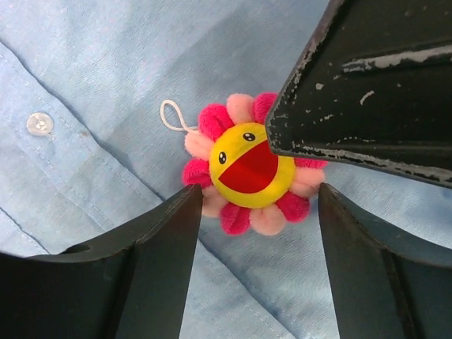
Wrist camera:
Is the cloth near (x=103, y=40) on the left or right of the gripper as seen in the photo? left
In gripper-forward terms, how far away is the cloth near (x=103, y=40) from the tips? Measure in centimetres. 6.0
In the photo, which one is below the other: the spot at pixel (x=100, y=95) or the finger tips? the finger tips
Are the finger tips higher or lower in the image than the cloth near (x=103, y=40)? lower
